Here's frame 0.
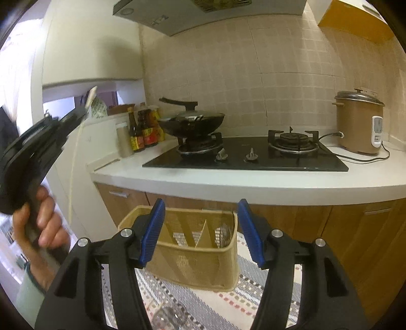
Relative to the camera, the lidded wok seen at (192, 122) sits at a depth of 22 inches.
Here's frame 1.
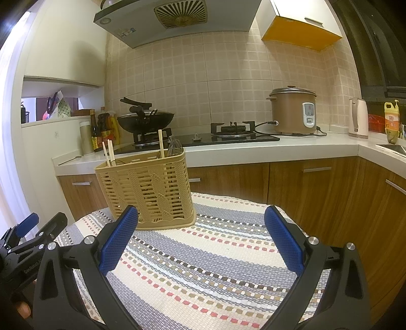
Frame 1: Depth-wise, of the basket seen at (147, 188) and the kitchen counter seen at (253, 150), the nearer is the basket.
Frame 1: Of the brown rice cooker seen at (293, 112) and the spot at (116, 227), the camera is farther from the brown rice cooker seen at (293, 112).
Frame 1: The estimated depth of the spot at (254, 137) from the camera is 23 inches.
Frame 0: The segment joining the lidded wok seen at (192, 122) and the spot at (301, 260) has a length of 21 inches.
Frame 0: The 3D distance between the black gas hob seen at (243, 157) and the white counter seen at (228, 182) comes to 6 inches.
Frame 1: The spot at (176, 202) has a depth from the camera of 11 inches.
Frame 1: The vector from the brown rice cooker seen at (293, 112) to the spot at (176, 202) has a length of 27 inches.
